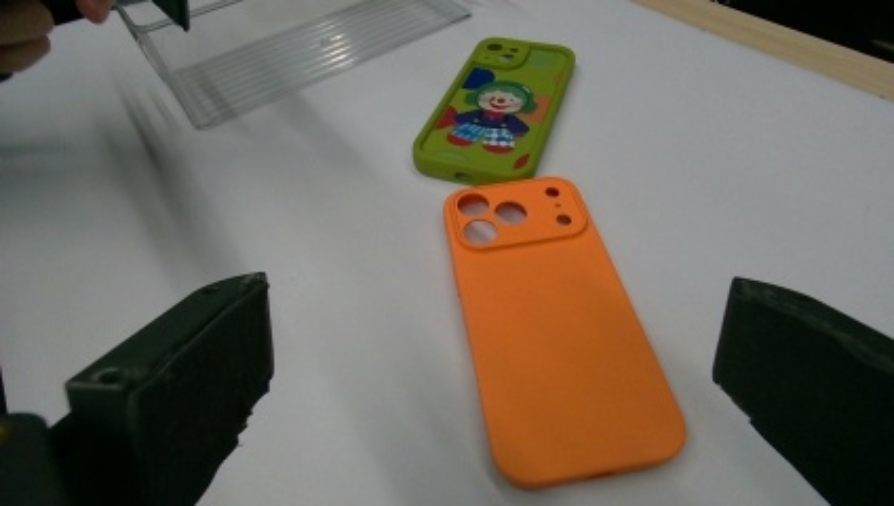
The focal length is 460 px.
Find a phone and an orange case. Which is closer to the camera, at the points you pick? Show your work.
Phone: pixel (479, 144), depth: about 28.1 cm
Orange case: pixel (582, 412), depth: about 17.9 cm
Compare the depths: 17.9 < 28.1
Closer to the camera: orange case
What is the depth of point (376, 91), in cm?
34.4
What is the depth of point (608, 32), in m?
0.38
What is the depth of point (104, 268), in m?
0.26
